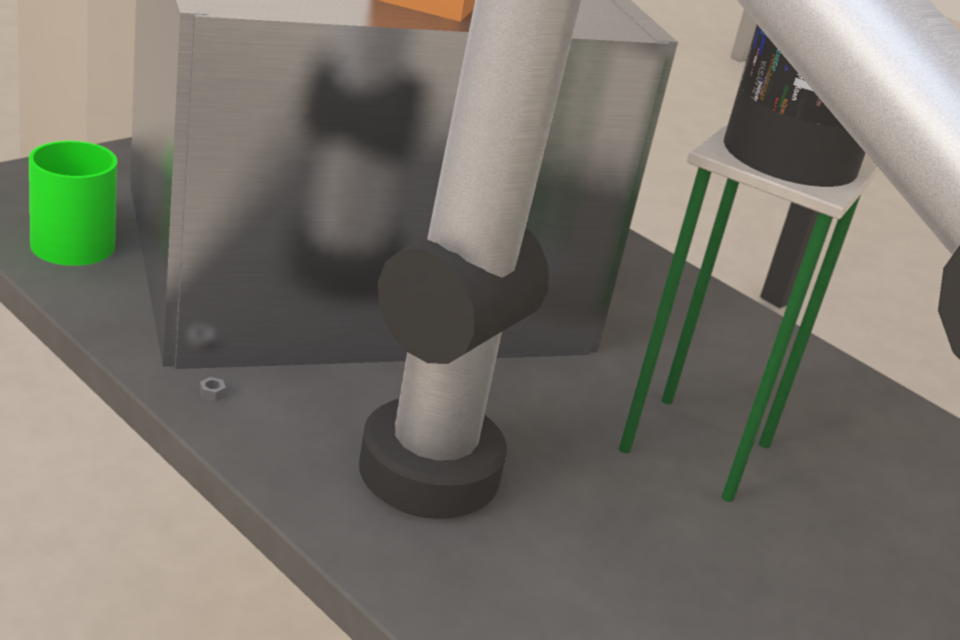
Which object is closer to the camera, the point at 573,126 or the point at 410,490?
the point at 410,490

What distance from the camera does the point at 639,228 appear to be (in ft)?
10.13

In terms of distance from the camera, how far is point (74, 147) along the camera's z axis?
3.367 feet

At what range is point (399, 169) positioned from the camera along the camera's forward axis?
34.85 inches

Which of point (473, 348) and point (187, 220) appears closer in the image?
point (473, 348)

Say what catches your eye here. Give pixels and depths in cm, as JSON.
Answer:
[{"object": "nut", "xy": [212, 389], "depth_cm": 89.2}]

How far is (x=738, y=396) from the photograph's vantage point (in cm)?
101.6

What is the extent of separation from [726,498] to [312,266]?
0.33 meters

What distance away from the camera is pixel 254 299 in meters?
0.91

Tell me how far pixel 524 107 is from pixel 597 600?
30.7 centimetres

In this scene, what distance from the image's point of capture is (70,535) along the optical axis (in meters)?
1.89

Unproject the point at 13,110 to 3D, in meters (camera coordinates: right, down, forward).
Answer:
(-1.113, -0.500, 3.056)

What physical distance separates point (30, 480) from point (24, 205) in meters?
1.01

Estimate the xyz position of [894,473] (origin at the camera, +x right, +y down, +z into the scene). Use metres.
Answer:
(0.311, 0.115, 0.961)

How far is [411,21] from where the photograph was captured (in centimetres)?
84.3

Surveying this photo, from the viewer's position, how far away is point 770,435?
95.4 cm

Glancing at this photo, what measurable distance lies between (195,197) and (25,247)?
0.25 metres

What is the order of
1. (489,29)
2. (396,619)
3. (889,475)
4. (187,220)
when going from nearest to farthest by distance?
(489,29) < (396,619) < (187,220) < (889,475)
